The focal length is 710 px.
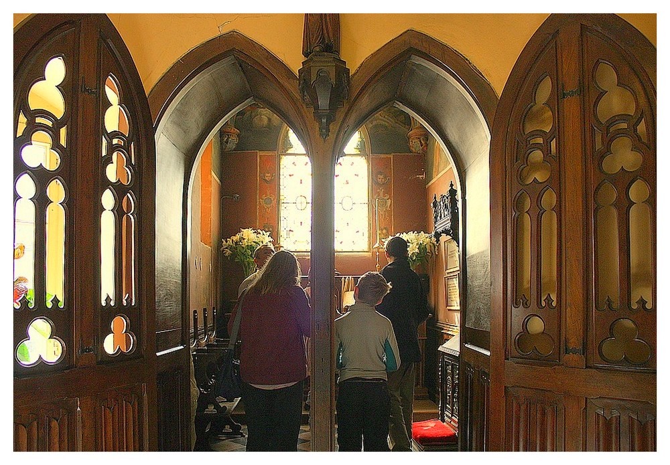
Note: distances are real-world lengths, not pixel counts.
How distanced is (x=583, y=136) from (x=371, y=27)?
1323mm

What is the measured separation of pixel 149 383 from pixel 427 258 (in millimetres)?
6168

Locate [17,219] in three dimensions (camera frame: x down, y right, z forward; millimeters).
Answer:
(-61, -1433, 3205)

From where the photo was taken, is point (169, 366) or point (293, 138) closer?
point (169, 366)

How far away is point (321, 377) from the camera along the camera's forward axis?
393cm

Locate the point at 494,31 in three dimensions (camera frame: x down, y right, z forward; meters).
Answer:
(-1.12, 0.89, 3.95)

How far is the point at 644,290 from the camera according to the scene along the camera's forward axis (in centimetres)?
337

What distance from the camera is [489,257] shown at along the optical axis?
13.9 ft

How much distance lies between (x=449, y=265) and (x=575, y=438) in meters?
5.03

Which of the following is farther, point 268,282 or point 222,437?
point 222,437

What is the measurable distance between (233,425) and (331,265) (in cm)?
255

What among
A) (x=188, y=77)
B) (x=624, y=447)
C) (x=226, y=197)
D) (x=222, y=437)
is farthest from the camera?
(x=226, y=197)

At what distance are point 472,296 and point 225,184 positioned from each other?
6.57 metres

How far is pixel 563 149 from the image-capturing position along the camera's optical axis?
11.6 ft

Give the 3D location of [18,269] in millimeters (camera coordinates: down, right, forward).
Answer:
(166, -1425, 3195)

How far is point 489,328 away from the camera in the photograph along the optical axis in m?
4.19

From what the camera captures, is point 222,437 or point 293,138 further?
point 293,138

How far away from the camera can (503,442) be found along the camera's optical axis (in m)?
3.74

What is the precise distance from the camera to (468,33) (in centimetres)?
398

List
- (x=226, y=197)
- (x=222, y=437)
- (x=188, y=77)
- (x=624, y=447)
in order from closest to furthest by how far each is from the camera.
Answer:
1. (x=624, y=447)
2. (x=188, y=77)
3. (x=222, y=437)
4. (x=226, y=197)

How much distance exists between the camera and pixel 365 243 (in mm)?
10766

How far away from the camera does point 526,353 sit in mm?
3643

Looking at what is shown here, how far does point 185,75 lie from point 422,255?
5.90m
